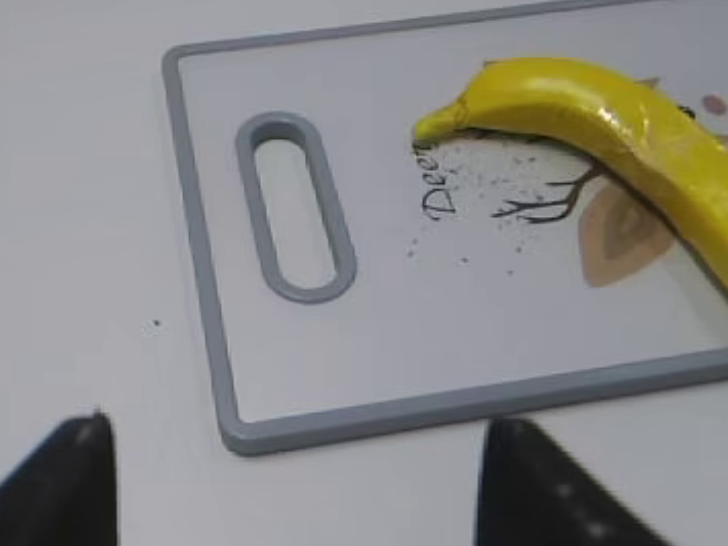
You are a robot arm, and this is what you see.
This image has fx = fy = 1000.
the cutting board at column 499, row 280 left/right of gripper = right
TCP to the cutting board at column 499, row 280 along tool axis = 27 centimeters
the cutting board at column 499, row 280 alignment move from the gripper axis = 9 centimeters right, 9 centimeters down
